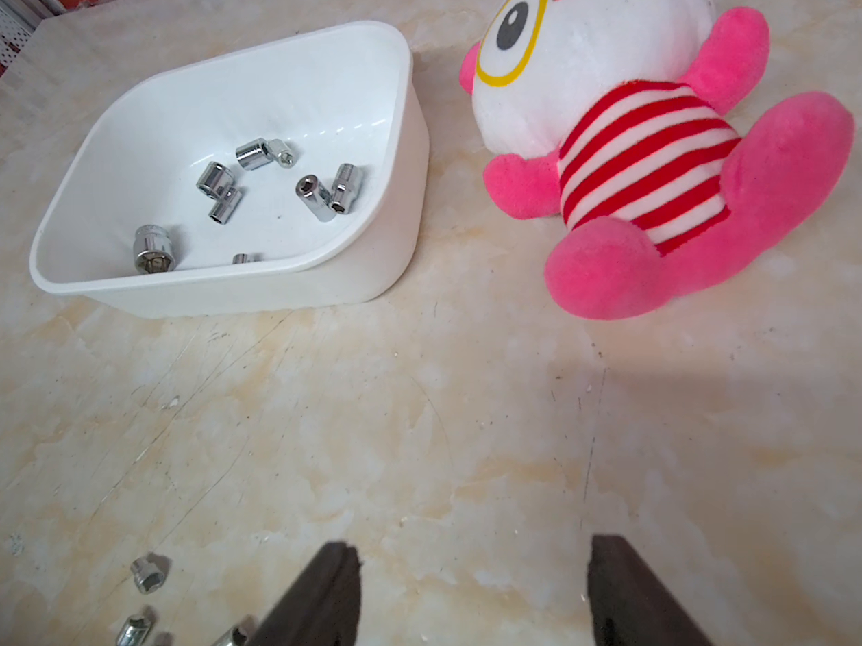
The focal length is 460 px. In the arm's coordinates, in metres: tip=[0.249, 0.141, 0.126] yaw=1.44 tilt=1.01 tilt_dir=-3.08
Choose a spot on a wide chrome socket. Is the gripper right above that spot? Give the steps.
Wide chrome socket: at (310, 190)
Going straight down, the gripper lands at: (547, 587)
Offset right in the picture ~ -0.135 m
Offset up in the picture ~ 0.210 m
Picture right, in the arm's axes = (cos(yaw), sin(yaw)) = (cos(1.44), sin(1.44)) = (0.130, 0.991)
Picture up, in the arm's axes = (-sin(yaw), cos(yaw)) = (-0.991, 0.130)
Move = offset right * picture right + offset up * picture up = -0.135 * (0.130, 0.991) + 0.210 * (-0.991, 0.130) = (-0.226, -0.106) m
New position = tip + move = (0.249, 0.141) + (-0.226, -0.106) = (0.023, 0.035) m
Length of the move = sqrt((-0.226)**2 + (-0.106)**2) = 0.250 m
Lined up (within 0.02 m)? 0.250 >= 0.02, so no
